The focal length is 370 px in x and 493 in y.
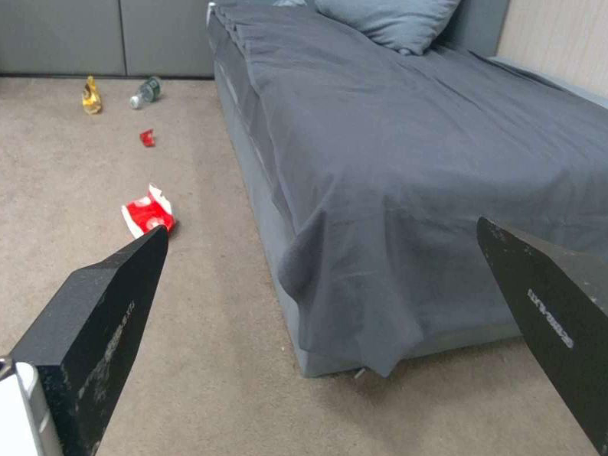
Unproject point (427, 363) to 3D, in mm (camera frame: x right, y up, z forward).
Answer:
(224, -185, 687)

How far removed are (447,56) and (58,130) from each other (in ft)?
3.797

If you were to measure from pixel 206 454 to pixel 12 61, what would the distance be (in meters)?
1.560

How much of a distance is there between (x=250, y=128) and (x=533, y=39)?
2.634 ft

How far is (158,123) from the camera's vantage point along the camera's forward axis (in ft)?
4.079

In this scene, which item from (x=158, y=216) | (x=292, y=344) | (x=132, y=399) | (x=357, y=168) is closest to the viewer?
(x=357, y=168)

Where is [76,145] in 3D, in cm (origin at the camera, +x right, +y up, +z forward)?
(-66.8, 18.1, 106.9)

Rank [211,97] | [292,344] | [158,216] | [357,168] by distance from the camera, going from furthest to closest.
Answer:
[211,97], [158,216], [292,344], [357,168]

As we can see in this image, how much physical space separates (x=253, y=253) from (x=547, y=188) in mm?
548

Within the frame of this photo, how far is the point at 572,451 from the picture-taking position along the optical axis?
594mm

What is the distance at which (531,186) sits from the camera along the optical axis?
51.7cm

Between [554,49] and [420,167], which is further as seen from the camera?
[554,49]

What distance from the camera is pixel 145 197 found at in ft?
3.019

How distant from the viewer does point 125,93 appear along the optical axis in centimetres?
140.7

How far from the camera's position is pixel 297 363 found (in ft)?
2.111

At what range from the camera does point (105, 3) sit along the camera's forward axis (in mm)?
1448

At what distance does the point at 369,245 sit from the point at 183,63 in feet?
4.728

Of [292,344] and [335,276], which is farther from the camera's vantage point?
[292,344]

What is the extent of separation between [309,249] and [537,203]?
0.322 m

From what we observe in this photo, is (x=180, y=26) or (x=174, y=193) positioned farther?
(x=180, y=26)

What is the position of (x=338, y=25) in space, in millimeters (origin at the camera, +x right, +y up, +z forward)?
(100, 441, 1085)

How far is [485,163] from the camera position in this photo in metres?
0.523

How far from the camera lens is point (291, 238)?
568mm
